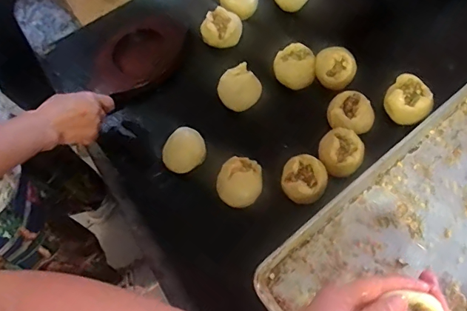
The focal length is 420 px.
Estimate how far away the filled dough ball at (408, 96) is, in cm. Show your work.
Opposite edges: (408, 73), (408, 126)
Actual size ≈ 9.1 cm
Size in the image = 126 − 73 = 53 px
Depth = focal length × actual size / size in the image = 420 × 9.1 / 53 = 72.1 cm
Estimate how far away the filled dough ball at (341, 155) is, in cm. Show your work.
Opposite edges: (341, 127), (341, 178)
Actual size ≈ 8.3 cm
Size in the image = 178 − 127 = 51 px
Depth = focal length × actual size / size in the image = 420 × 8.3 / 51 = 68.4 cm
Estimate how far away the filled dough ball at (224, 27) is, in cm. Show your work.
Opposite edges: (199, 26), (243, 26)
Actual size ≈ 8.1 cm
Size in the image = 243 − 199 = 44 px
Depth = focal length × actual size / size in the image = 420 × 8.1 / 44 = 77.3 cm
